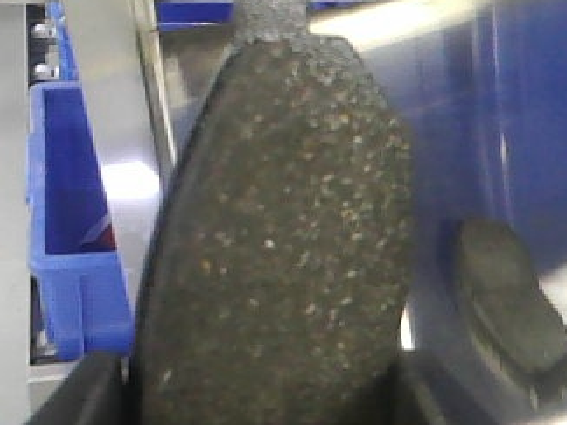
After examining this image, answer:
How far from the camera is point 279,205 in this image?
10.8cm

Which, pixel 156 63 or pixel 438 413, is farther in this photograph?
pixel 156 63

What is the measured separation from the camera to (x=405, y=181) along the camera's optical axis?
4.36 inches

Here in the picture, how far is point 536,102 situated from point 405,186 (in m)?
0.458

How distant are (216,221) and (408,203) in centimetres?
2.5

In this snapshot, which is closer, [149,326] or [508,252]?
[149,326]

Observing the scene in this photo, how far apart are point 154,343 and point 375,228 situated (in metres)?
0.032

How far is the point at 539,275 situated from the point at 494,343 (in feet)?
0.187

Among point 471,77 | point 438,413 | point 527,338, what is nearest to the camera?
point 438,413

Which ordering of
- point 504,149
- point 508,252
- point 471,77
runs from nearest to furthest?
point 508,252 → point 504,149 → point 471,77

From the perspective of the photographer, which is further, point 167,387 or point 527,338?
point 527,338

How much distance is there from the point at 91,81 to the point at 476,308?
14.09 inches

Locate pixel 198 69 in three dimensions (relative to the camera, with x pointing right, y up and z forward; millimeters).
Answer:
(-58, 98, 587)

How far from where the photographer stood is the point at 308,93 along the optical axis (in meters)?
0.108

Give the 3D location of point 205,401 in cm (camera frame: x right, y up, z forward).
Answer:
(-1.0, -2.4, 11.1)

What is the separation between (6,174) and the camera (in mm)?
1794

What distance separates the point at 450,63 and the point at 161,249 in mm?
499

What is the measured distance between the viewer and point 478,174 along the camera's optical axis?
48.7 cm

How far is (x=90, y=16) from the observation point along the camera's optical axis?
603 mm

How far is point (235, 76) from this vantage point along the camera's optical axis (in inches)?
4.34

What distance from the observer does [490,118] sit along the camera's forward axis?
52.9 centimetres

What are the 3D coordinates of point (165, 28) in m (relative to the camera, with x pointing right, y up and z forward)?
(-0.089, 0.139, 0.646)

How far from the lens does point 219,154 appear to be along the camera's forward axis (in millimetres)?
107
